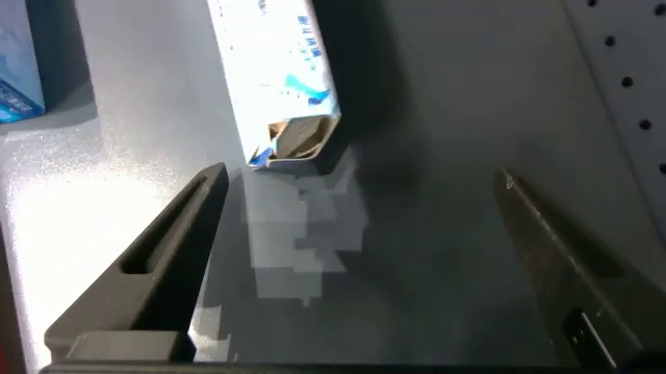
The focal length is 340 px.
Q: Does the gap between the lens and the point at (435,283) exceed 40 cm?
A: No.
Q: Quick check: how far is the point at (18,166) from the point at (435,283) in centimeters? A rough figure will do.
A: 17 cm.
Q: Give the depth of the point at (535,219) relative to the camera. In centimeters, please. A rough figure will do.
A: 10 cm.
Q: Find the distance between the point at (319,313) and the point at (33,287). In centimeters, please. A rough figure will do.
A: 10 cm.
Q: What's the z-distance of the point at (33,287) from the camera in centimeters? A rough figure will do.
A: 12 cm.
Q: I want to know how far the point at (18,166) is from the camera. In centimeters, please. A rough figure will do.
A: 12 cm.
